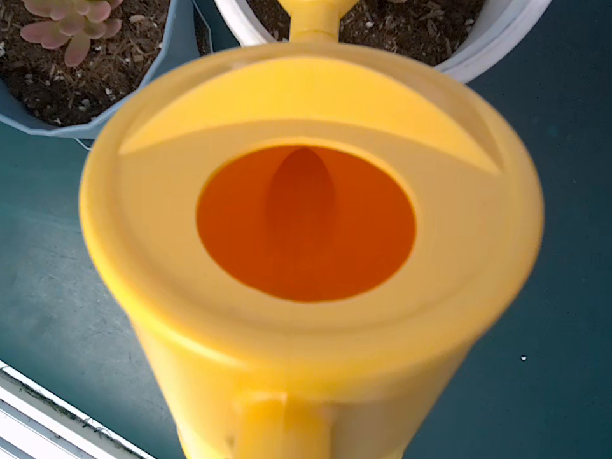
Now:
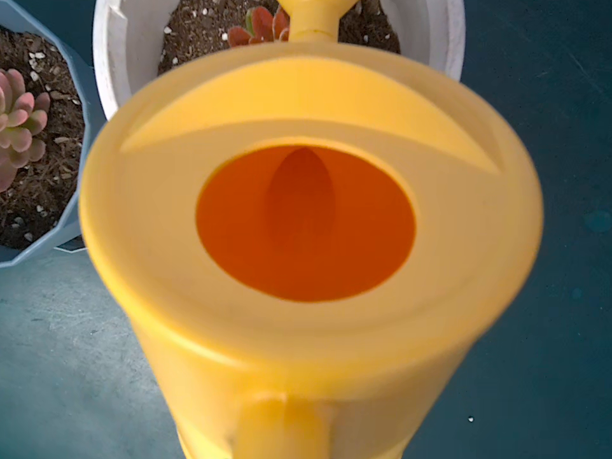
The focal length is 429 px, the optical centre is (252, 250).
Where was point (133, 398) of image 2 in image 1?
hidden
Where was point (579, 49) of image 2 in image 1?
out of view
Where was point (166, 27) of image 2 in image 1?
out of view
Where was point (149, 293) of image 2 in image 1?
moved
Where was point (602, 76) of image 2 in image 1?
out of view
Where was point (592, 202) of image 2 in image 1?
out of view
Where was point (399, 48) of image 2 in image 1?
out of view
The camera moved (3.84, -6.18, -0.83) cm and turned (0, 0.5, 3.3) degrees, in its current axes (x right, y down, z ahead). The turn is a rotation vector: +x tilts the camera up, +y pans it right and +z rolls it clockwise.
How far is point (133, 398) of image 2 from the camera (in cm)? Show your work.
In image 1: hidden, so can't triangulate
Depth ≈ 37.1 cm
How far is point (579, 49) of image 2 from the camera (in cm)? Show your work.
In image 1: out of view, so can't triangulate
Depth ≈ 32.3 cm
